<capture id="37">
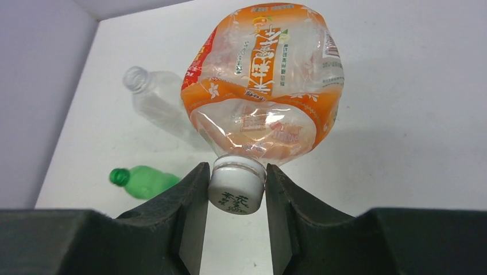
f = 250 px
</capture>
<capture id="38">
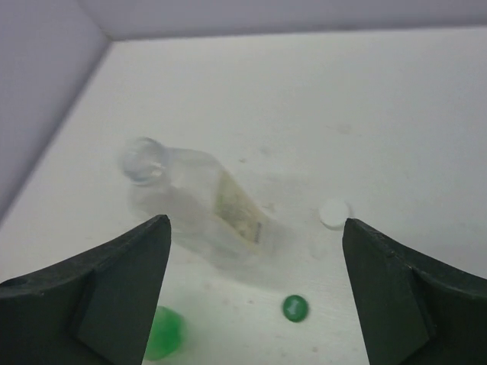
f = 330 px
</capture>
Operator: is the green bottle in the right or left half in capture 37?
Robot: left
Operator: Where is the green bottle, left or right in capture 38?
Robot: left
